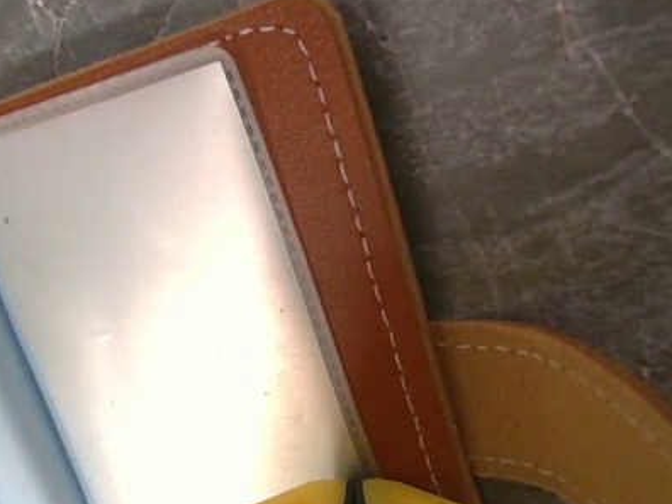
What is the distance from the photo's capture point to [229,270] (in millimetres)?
86

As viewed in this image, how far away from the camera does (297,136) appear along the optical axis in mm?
76

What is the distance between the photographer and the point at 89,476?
113 millimetres

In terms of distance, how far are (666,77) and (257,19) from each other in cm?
4.3

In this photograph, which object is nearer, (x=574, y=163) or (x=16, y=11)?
(x=574, y=163)

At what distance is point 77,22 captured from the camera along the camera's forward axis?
93 mm

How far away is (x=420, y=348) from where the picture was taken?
7.9cm

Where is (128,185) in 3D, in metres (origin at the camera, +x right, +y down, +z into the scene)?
(-0.027, -0.009, 0.088)

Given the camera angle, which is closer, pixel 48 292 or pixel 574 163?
pixel 574 163

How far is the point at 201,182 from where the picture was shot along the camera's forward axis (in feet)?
0.27

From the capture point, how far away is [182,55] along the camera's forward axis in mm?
78

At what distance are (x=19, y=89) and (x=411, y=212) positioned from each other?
65 mm

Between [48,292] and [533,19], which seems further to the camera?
[48,292]

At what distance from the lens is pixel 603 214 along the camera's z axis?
0.07 m

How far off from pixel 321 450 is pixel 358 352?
17 mm

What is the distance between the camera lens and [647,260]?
0.07 m

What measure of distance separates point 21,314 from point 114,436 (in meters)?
0.02

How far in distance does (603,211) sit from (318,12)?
3.7cm

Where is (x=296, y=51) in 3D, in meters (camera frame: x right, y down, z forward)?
(-0.004, -0.022, 0.073)

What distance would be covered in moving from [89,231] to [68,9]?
0.102 ft

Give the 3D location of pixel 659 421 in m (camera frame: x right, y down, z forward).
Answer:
(0.035, 0.018, 0.070)
